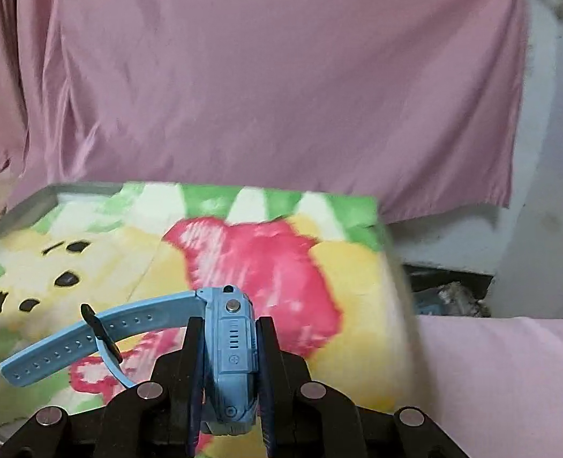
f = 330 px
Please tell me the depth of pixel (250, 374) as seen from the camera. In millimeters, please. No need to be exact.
90 mm

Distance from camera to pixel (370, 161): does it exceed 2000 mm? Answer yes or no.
no

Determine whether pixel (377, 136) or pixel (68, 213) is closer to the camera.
pixel (68, 213)

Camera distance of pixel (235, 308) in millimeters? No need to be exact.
111 mm

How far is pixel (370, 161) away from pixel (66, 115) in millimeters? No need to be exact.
839 mm

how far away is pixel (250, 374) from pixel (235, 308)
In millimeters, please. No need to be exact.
27 mm

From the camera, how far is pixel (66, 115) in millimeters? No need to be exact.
702 mm

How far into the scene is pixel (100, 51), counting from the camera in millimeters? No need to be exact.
701 mm

